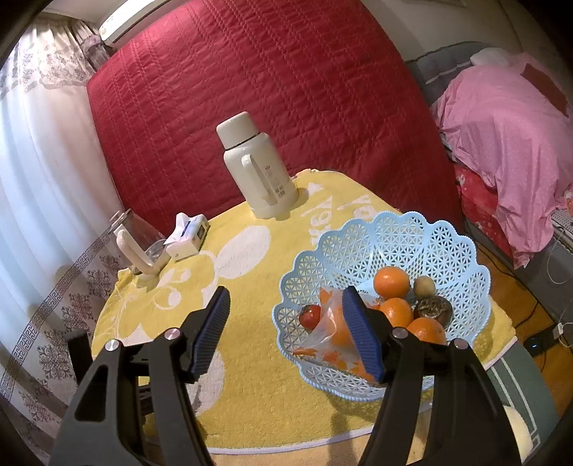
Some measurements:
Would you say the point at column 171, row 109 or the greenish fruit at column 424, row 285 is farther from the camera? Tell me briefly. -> The point at column 171, row 109, by depth.
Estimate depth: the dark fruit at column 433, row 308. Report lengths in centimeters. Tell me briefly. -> Estimated at 16 cm.
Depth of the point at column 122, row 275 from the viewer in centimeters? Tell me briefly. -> 59 cm or so.
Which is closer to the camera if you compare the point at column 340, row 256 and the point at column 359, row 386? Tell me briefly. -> Should be the point at column 359, row 386.
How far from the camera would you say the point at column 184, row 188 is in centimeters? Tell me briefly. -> About 102 cm from the camera.
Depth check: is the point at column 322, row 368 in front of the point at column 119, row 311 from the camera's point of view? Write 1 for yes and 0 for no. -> 1
